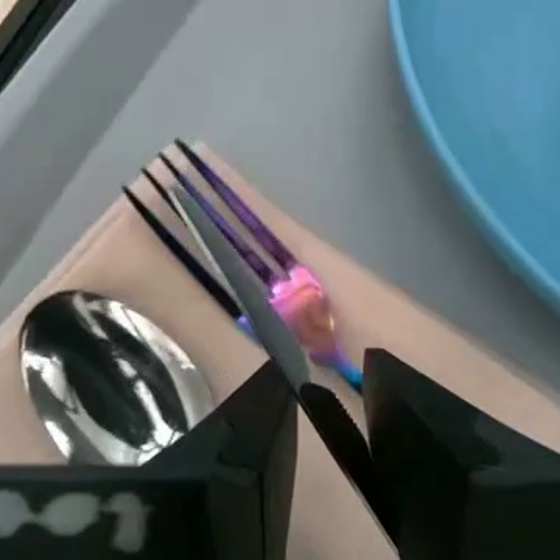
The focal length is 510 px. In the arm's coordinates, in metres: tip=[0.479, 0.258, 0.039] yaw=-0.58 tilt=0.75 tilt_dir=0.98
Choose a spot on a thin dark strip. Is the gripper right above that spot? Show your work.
Thin dark strip: pixel (164, 234)
Spot straight below the gripper: (328, 393)
Error right in the picture ~ -0.046 m
Error up in the picture ~ 0.047 m
Picture right, in the arm's axes = (cos(yaw), sin(yaw)) = (cos(-0.58), sin(-0.58)) = (0.836, -0.548)
Picture up, in the arm's axes = (-sin(yaw), cos(yaw)) = (0.548, 0.836)
Move = error right * picture right + error up * picture up = -0.046 * (0.836, -0.548) + 0.047 * (0.548, 0.836) = (-0.013, 0.065) m
New position = tip + move = (0.479, 0.258) + (-0.013, 0.065) = (0.466, 0.323) m
Length of the move = sqrt((-0.013)**2 + 0.065**2) = 0.066 m
Lined up (within 0.02 m)? 0.066 >= 0.02, so no
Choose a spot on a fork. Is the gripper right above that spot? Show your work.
Fork: pixel (297, 297)
Spot straight below the gripper: (328, 393)
Error right in the picture ~ -0.008 m
Error up in the picture ~ 0.026 m
Picture right, in the arm's axes = (cos(yaw), sin(yaw)) = (cos(-0.58), sin(-0.58)) = (0.836, -0.548)
Picture up, in the arm's axes = (-sin(yaw), cos(yaw)) = (0.548, 0.836)
Move = error right * picture right + error up * picture up = -0.008 * (0.836, -0.548) + 0.026 * (0.548, 0.836) = (0.008, 0.026) m
New position = tip + move = (0.479, 0.258) + (0.008, 0.026) = (0.487, 0.284) m
Length of the move = sqrt(0.008**2 + 0.026**2) = 0.027 m
Lined up (within 0.02 m)? 0.027 >= 0.02, so no
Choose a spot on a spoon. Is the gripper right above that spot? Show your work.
Spoon: pixel (119, 389)
Spot straight below the gripper: (328, 393)
Error right in the picture ~ -0.053 m
Error up in the picture ~ 0.000 m
Picture right, in the arm's axes = (cos(yaw), sin(yaw)) = (cos(-0.58), sin(-0.58)) = (0.836, -0.548)
Picture up, in the arm's axes = (-sin(yaw), cos(yaw)) = (0.548, 0.836)
Move = error right * picture right + error up * picture up = -0.053 * (0.836, -0.548) + 0.000 * (0.548, 0.836) = (-0.044, 0.029) m
New position = tip + move = (0.479, 0.258) + (-0.044, 0.029) = (0.435, 0.287) m
Length of the move = sqrt((-0.044)**2 + 0.029**2) = 0.053 m
Lined up (within 0.02 m)? 0.053 >= 0.02, so no
